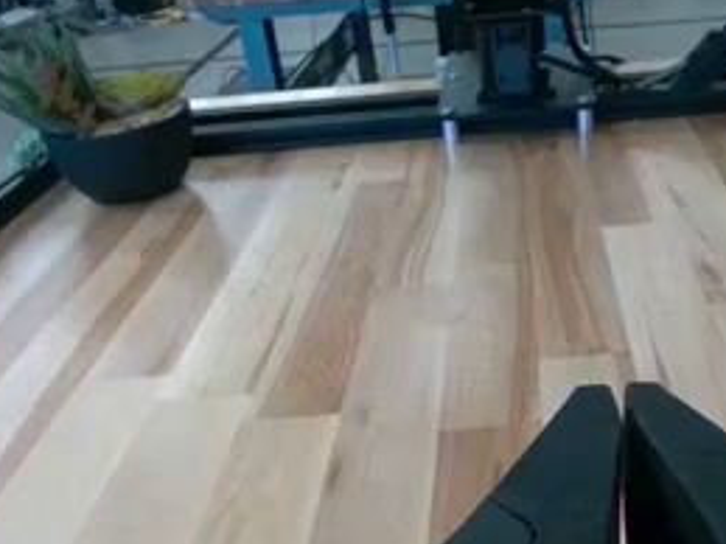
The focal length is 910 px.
the spot at x=256, y=368 camera range: 467 millimetres
line length the spot at x=503, y=228 to the spot at x=256, y=368: 190 millimetres
depth of the spot at x=433, y=133: 756 millimetres
